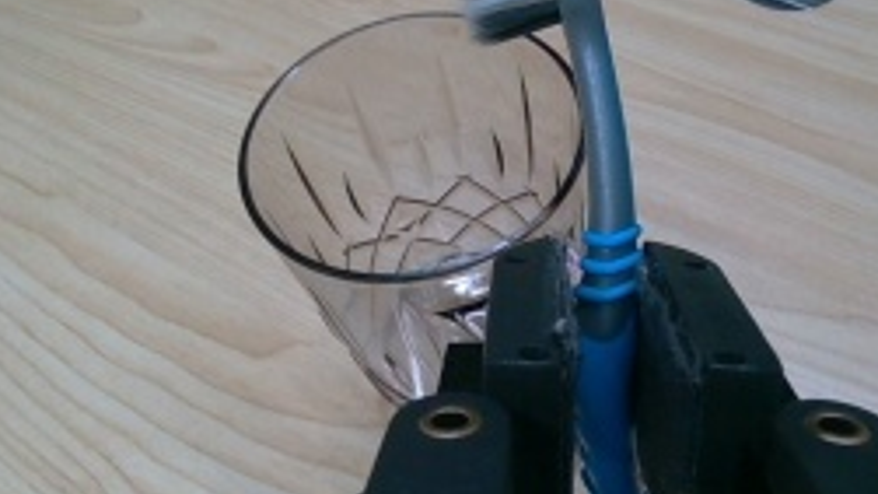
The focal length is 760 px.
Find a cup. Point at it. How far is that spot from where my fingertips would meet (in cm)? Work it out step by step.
Where the fingertips would meet: pixel (597, 324), depth ≈ 11.2 cm
Cup: pixel (411, 148), depth ≈ 22.0 cm
Forward = object depth − fingertip depth = 22.0 − 11.2 = 10.8 cm
Right of the fingertips ≈ -4.5 cm
Down from the fingertips ≈ -4.4 cm
Distance = √(forward² + right² + down²) = √(10.8² + (-4.5)² + (-4.4)²) = 12.5 cm
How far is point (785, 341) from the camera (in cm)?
24.2
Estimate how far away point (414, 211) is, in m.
0.24
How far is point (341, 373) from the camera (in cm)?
24.9
